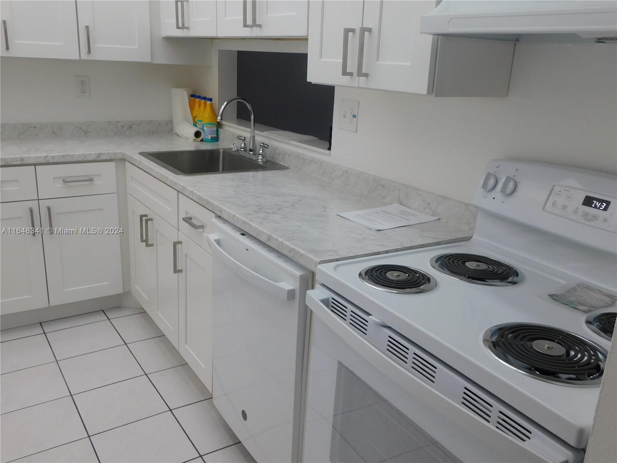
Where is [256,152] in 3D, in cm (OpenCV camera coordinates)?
(-26, -40, 264)

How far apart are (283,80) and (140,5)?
0.86 metres

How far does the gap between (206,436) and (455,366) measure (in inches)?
54.6

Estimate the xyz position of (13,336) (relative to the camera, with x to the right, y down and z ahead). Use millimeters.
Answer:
(-1491, 530, 2635)

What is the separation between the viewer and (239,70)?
10.3ft

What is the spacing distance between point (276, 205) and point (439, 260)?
66cm

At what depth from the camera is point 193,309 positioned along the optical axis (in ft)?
7.00

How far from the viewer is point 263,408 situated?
164cm

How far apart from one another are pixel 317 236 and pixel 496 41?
729mm

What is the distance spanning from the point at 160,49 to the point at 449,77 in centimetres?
204

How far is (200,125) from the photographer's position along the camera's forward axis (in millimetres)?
3064

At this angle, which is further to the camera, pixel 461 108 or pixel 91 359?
pixel 91 359

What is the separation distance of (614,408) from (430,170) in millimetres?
1334

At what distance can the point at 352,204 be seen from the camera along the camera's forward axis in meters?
1.90

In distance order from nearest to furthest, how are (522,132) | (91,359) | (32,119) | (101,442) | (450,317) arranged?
1. (450,317)
2. (522,132)
3. (101,442)
4. (91,359)
5. (32,119)

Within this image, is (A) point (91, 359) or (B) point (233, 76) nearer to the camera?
(A) point (91, 359)

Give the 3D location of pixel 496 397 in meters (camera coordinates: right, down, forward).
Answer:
(0.31, 0.27, 0.85)

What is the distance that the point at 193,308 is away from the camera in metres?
2.13

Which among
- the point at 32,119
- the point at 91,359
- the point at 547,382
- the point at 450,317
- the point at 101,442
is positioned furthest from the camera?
the point at 32,119

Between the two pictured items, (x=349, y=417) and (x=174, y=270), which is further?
(x=174, y=270)

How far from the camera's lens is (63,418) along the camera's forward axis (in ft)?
6.73

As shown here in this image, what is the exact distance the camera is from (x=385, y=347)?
1.06m

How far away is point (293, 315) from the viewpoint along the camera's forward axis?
4.66ft
